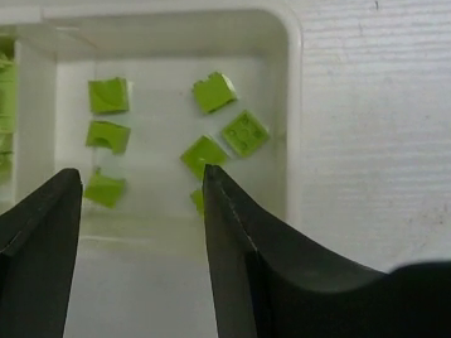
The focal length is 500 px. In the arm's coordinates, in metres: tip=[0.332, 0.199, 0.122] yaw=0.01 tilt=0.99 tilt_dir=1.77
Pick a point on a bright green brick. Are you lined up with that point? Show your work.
Bright green brick: at (245, 134)
Going straight down, the gripper lands at: (204, 169)
Error right in the picture ≈ 0.021 m
Error up in the picture ≈ 0.016 m
Picture right, in the arm's axes = (cos(yaw), sin(yaw)) = (cos(0.01), sin(0.01)) = (1.000, 0.010)
Picture up, in the arm's axes = (-sin(yaw), cos(yaw)) = (-0.010, 1.000)
Move = error right · picture right + error up · picture up = 0.021 · (1.000, 0.010) + 0.016 · (-0.010, 1.000) = (0.021, 0.016) m
New position = tip + move = (0.332, 0.199) + (0.021, 0.016) = (0.353, 0.215) m
Length of the move = √(0.021² + 0.016²) = 0.026 m
Lined up (within 0.02 m)? 0.026 ≥ 0.02, so no
